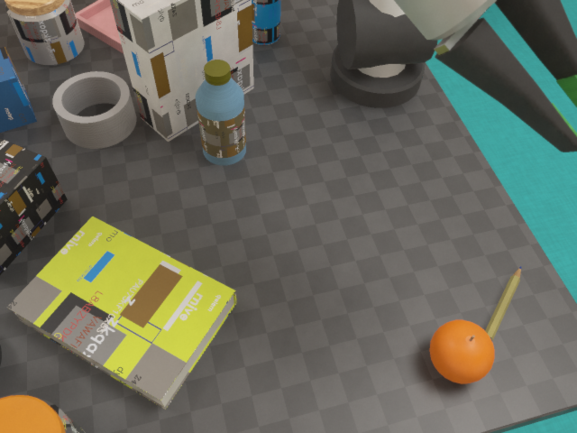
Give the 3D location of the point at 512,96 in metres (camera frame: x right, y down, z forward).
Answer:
(0.145, -0.078, 0.351)

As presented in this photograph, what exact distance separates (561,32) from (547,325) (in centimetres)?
36.1

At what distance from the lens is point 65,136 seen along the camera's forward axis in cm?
73.4

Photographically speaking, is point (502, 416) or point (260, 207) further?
point (260, 207)

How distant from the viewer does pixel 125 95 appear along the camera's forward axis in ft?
2.35

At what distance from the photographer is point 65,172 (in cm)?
69.9

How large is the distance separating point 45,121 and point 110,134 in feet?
0.36

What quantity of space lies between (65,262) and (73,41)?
1.260 feet

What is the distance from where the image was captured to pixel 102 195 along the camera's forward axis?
0.68 meters

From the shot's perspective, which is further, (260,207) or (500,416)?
(260,207)

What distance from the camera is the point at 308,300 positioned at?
0.60 metres

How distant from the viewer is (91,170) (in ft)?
2.31

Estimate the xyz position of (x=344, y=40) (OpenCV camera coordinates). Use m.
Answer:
(0.078, -0.245, 0.754)

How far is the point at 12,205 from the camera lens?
58.6 cm

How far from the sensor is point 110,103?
30.42 inches

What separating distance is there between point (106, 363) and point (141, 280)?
94 millimetres
